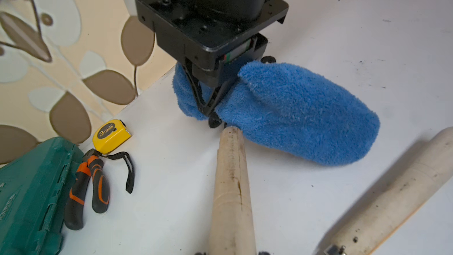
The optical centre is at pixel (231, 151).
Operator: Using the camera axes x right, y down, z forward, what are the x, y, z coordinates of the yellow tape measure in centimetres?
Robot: (-20.2, -3.1, 32.8)
